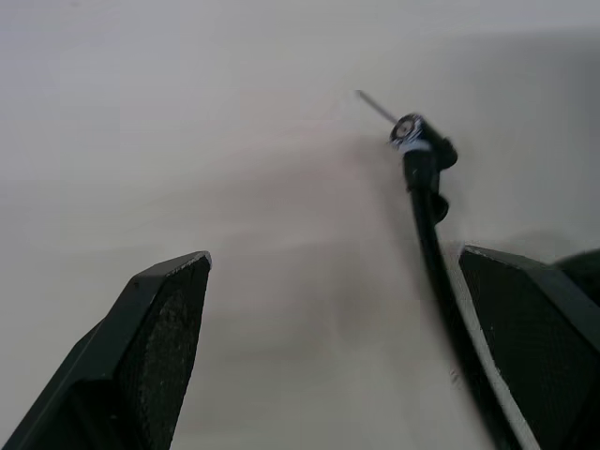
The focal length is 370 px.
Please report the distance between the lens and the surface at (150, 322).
2.5 in.

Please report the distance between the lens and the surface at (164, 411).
2.7 in.

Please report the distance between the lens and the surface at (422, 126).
6.0 in.

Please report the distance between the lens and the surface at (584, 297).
2.7 in.

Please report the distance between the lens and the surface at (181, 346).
3.1 in.

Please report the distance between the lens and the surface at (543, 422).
2.7 in.

